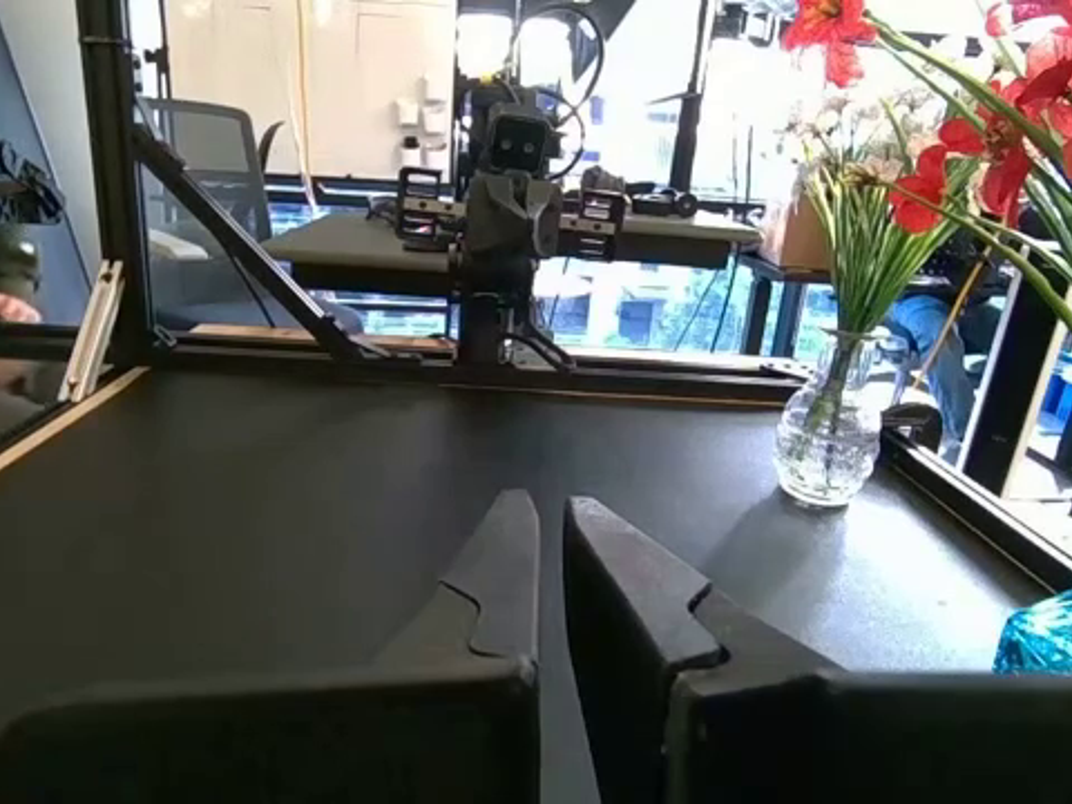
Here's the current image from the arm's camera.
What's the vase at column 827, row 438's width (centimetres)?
Roughly 6.8 cm.
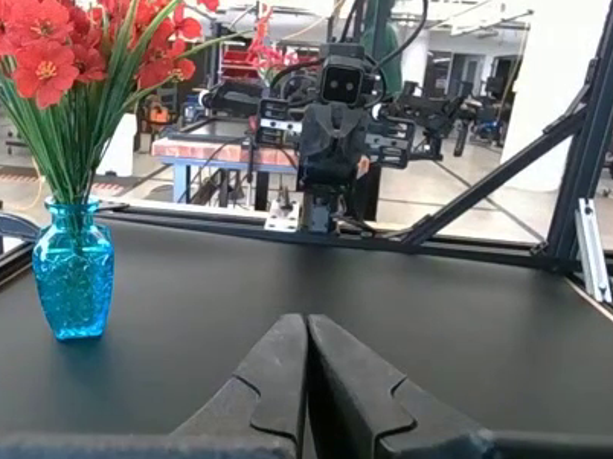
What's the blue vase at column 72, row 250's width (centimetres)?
Roughly 6.7 cm.
